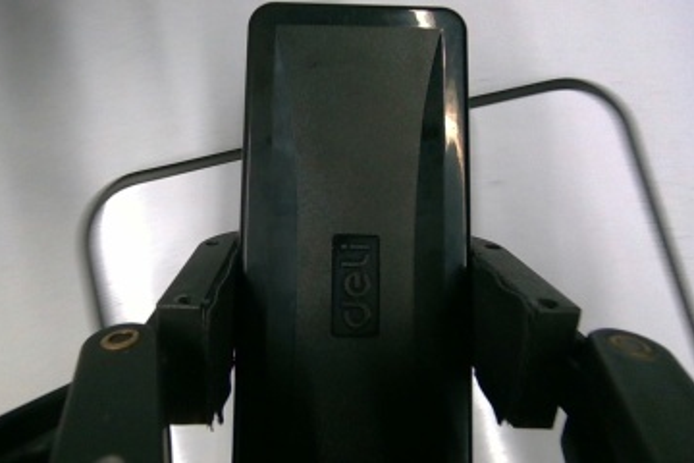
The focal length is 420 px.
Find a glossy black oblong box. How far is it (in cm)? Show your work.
Location: (353, 323)
Edges: (241, 233), (467, 233)
Apparent span = 467 - 241 = 226 px
True span ~ 4.3 cm
Distance = focal length * true span / apparent span = 420 * 4.3 / 226 = 8.0 cm
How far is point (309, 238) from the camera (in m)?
0.079
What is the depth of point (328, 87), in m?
0.082
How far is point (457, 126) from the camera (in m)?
0.082
